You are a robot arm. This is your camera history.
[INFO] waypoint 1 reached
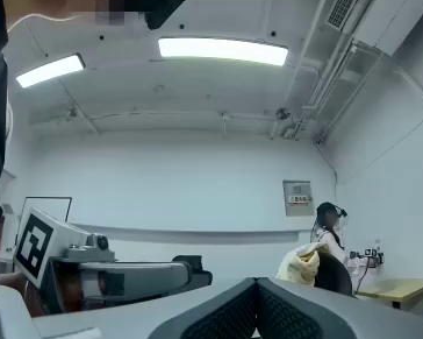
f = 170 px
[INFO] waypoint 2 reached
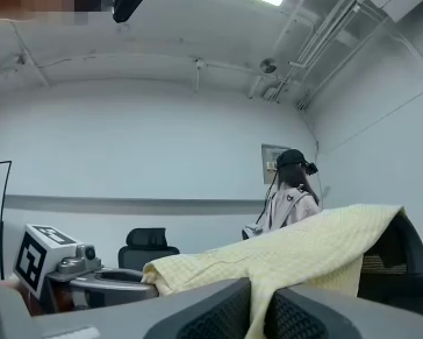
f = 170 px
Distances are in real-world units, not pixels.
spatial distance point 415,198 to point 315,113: 1.93 m
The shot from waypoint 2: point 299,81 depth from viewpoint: 2.24 m
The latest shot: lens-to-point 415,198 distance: 0.90 m
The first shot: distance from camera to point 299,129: 2.65 m
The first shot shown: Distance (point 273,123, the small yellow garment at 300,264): 2.70 m
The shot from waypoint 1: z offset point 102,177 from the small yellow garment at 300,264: 2.45 m
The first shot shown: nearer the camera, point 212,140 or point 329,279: point 329,279
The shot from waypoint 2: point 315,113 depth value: 2.44 m
